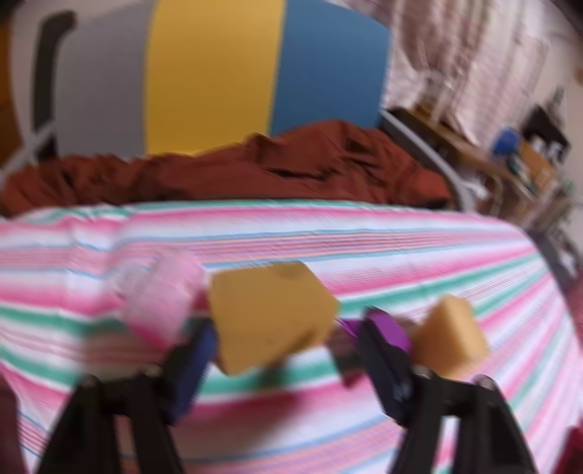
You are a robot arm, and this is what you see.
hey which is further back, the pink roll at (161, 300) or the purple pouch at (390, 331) The purple pouch.
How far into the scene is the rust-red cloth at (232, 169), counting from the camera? 0.269 m.
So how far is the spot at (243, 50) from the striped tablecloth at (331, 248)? 0.627 m.
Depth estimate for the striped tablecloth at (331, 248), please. 0.235 m.
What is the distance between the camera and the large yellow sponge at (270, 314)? 0.125 m.
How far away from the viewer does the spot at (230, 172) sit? 0.266 m.
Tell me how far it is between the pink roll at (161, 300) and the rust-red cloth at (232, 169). 0.180 m.
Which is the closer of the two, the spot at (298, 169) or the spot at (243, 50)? The spot at (298, 169).
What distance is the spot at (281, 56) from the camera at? 0.555 m.
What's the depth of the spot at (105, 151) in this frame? 0.568 m.
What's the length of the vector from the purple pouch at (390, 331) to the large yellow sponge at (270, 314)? 0.092 m.
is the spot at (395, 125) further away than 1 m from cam Nope.
